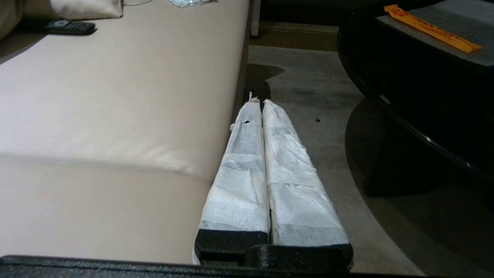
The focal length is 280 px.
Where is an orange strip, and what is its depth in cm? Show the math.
Location: (452, 39)
Edge pixels: (385, 6), (474, 50)
Size in pixels = √((474 − 385)² + (50 − 6)²) = 99 px
Physical size ≈ 26.0 cm
Distance from the camera = focal length × physical size ÷ size in pixels = 280 × 26.0 ÷ 99 = 73.5 cm
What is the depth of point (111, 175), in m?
0.40
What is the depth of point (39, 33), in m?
0.69
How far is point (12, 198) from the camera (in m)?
0.36
